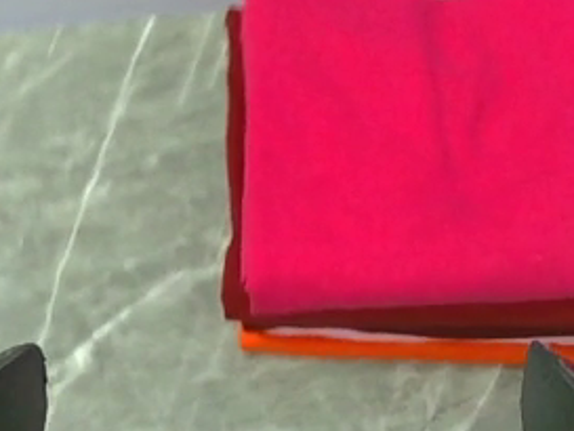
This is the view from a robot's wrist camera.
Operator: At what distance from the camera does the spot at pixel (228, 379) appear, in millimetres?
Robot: 474 mm
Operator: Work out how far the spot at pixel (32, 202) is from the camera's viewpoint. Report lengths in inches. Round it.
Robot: 22 in
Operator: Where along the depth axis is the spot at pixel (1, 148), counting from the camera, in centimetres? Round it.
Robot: 57 cm
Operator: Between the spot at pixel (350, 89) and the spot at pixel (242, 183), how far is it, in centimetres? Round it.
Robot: 8 cm
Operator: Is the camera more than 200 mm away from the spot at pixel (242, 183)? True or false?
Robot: True
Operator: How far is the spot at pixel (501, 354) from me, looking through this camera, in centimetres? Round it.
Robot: 46 cm
